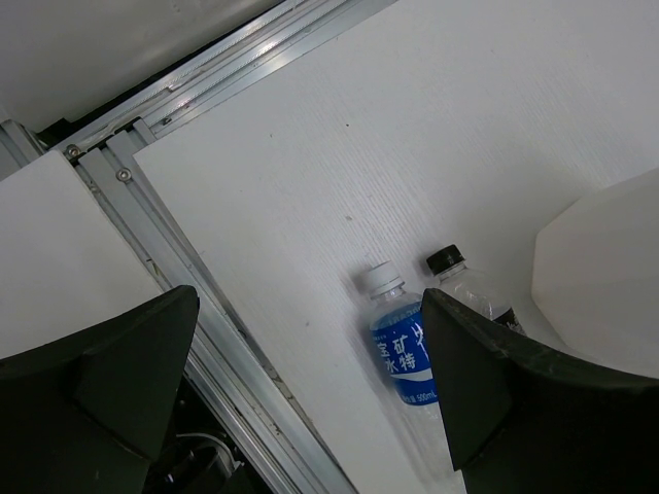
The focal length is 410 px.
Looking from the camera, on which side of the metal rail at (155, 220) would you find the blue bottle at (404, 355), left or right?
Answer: Right
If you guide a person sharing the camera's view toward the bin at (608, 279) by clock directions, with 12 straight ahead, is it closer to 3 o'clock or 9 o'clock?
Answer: 3 o'clock
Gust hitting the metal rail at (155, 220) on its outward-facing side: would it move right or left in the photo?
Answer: Right
